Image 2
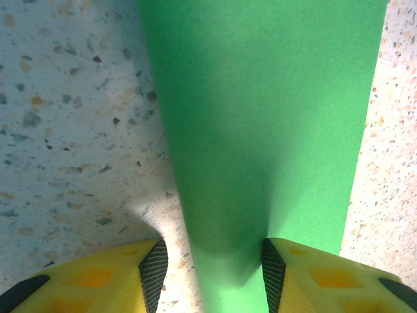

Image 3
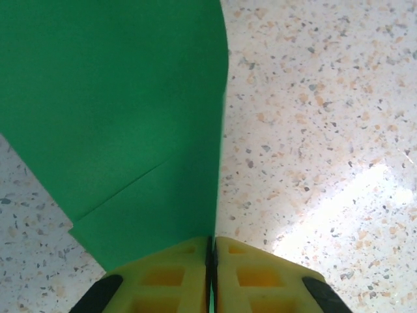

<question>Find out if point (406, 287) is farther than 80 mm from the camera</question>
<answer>yes</answer>
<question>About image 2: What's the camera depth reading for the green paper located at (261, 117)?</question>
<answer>82 mm</answer>
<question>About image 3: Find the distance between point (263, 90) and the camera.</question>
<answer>111 mm</answer>
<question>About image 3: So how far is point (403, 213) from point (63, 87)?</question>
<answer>160 mm</answer>
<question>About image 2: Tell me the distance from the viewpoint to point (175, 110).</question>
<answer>69 mm</answer>
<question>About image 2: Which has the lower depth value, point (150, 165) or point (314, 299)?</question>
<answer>point (314, 299)</answer>
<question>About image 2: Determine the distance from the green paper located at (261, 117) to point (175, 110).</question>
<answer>29 mm</answer>
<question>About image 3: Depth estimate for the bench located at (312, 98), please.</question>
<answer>110 mm</answer>
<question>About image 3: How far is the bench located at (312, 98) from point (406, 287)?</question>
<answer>95 mm</answer>
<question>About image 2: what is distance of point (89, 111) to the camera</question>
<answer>63 mm</answer>
